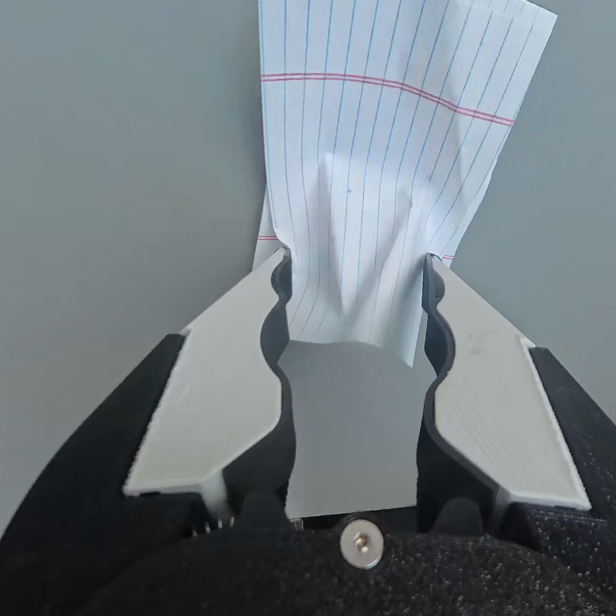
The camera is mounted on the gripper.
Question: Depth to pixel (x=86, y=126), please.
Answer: 12.8 centimetres

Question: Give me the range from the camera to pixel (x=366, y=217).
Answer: 14.6 centimetres

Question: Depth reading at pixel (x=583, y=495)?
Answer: 5.7 centimetres

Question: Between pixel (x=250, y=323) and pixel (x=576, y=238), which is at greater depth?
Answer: pixel (x=576, y=238)

